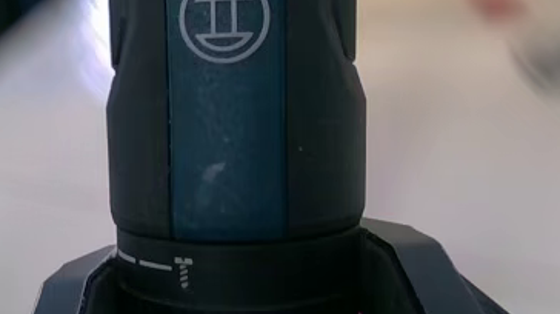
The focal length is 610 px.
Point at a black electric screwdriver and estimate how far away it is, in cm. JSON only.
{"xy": [236, 105], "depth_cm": 7.5}
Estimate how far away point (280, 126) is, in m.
0.07
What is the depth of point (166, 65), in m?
0.08
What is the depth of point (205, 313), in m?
0.08
